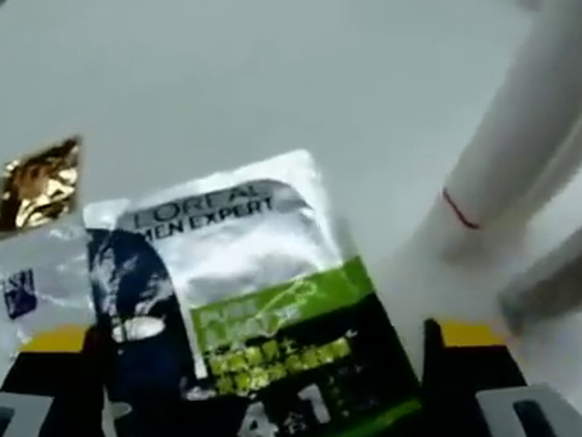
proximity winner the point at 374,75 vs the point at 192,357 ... the point at 192,357
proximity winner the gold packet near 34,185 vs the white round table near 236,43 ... the gold packet
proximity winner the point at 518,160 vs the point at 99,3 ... the point at 518,160
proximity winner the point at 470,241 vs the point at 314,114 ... the point at 470,241
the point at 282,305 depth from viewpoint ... 0.13 m
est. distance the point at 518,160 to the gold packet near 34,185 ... 0.23 m
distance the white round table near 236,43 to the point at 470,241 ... 0.22 m
